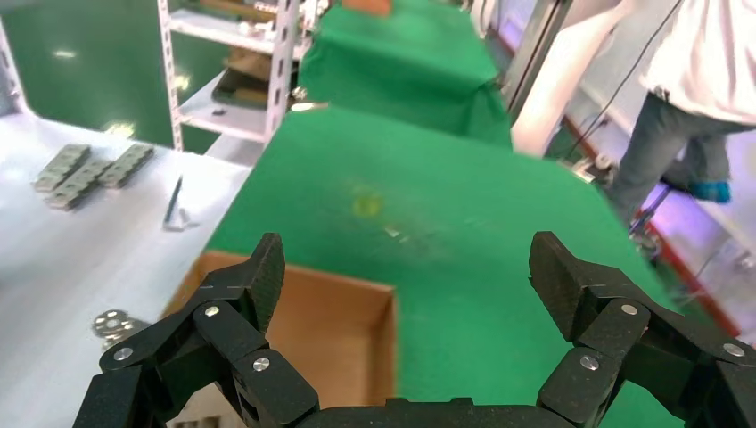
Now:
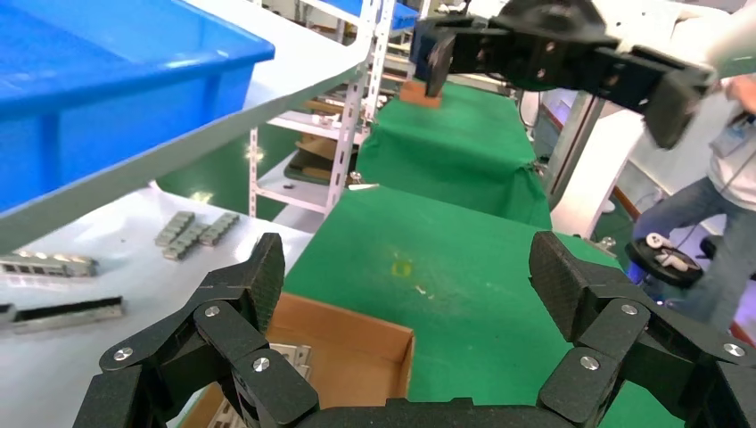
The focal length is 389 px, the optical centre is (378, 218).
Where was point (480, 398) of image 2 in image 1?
[475, 360]
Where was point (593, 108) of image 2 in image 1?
[554, 17]
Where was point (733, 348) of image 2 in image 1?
on the gripper
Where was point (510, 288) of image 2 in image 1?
[492, 222]
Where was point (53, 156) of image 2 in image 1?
out of view
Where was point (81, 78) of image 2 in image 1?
out of view
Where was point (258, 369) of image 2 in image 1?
on the gripper
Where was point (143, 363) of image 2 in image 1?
on the gripper
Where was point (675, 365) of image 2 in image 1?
on the gripper
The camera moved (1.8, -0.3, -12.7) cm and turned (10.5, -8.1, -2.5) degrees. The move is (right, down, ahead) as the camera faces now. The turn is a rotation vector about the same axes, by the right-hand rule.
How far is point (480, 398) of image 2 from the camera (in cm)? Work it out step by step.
Same point in image 1: (475, 360)
Lens distortion: small
Corrected for the turn = (475, 360) rotated by (-10.5, 8.1, 2.5) degrees = (540, 464)
Parallax in y = 464 - 398 = 66 px
Pixels from centre = 464 - 218 = 246 px
Depth = (focal length · move down - pixels from centre · move ahead) / parallax = (389 · (-0.3) - 246 · (-12.7)) / 66 = (-116.7 - (-3124.2)) / 66 = 3007.5 / 66 = 45.6 cm
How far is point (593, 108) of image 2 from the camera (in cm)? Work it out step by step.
Same point in image 1: (554, 17)
Lens distortion: small
Corrected for the turn = (554, 17) rotated by (-10.5, 8.1, 2.5) degrees = (616, 98)
Parallax in x = 616 - 593 = 23 px
Pixels from centre = 616 - 378 = 238 px
Depth = (focal length · move right - pixels from centre · move ahead) / parallax = (389 · 1.8 - 238 · (-12.7)) / 23 = (700.2 - (-3022.6)) / 23 = 3722.8 / 23 = 161.9 cm
